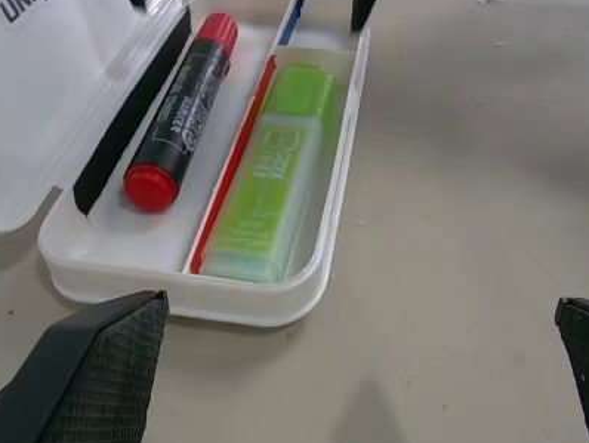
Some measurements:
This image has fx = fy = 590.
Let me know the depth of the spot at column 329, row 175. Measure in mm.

216

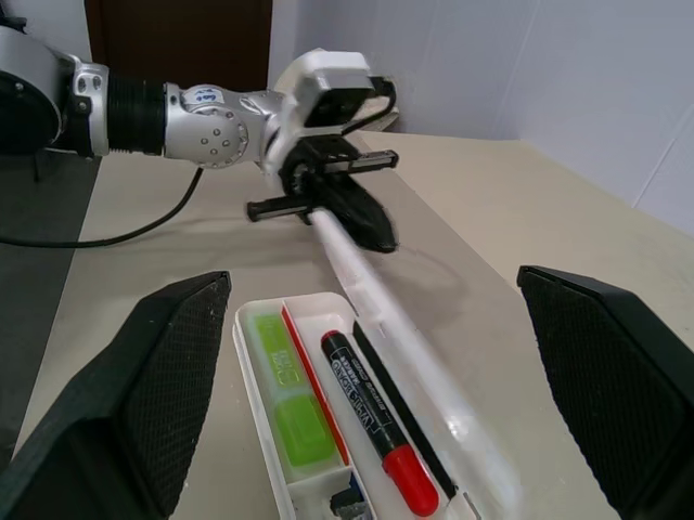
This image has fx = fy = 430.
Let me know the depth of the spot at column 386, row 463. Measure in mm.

227

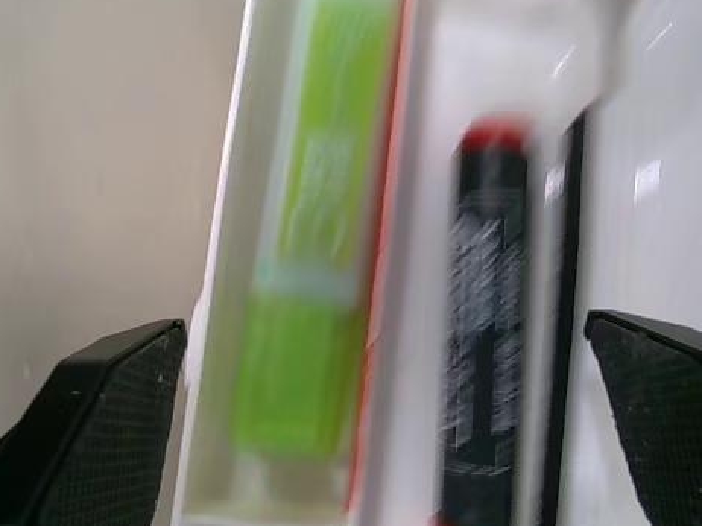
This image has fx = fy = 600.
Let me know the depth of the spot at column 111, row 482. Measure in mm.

69

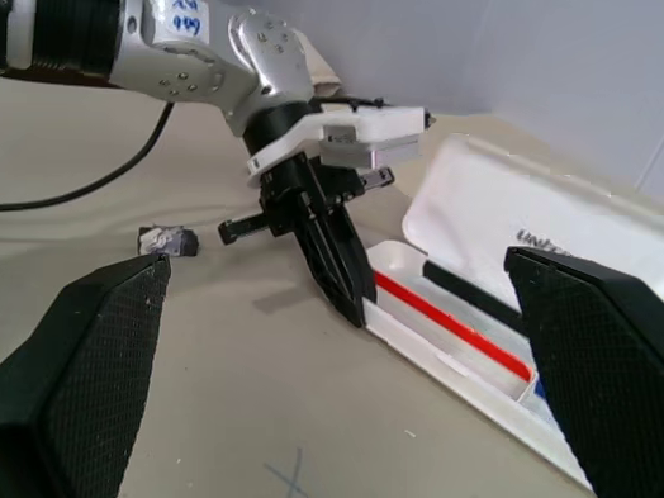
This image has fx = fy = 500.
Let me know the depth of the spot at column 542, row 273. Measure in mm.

93

